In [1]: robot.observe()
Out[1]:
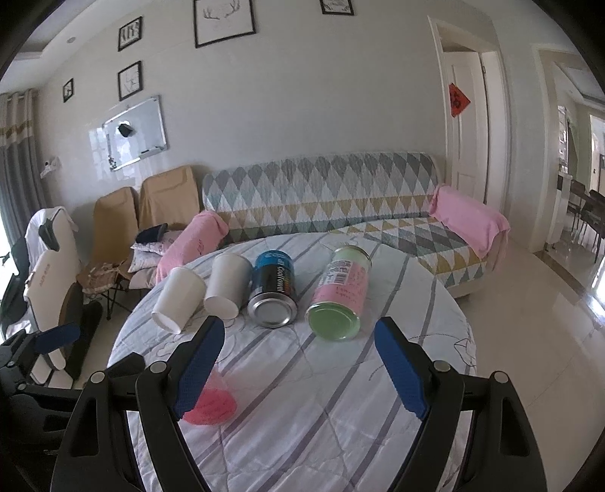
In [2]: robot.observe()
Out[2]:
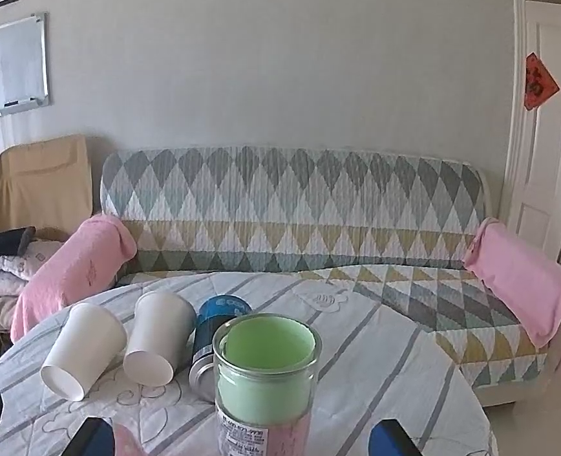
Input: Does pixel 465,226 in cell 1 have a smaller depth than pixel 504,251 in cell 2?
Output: Yes.
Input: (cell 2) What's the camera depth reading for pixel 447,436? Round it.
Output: 0.3 m.
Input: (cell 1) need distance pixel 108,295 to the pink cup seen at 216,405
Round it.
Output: 1.9 m.
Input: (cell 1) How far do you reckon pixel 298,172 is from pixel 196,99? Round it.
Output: 0.9 m.
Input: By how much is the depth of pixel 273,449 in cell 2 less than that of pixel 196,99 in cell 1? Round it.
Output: 0.9 m.
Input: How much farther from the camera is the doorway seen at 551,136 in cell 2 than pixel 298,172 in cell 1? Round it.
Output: 0.9 m.
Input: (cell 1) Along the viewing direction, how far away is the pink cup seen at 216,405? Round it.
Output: 0.2 m.
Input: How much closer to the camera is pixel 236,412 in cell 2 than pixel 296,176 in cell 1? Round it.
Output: 1.1 m.
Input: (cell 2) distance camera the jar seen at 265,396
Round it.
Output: 0.2 m.
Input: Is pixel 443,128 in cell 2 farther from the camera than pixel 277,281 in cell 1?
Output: Yes.
